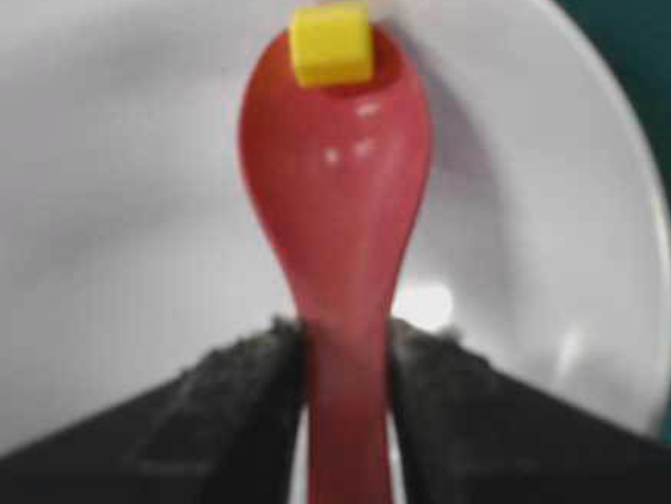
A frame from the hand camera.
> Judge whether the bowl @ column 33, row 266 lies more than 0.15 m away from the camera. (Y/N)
Y.
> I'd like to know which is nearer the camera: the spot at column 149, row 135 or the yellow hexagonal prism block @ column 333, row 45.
yellow hexagonal prism block @ column 333, row 45
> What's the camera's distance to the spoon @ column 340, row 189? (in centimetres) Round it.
19
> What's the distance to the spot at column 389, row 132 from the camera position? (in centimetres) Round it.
19
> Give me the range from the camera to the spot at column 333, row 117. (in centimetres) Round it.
20
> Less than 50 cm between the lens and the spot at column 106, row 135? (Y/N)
Y.
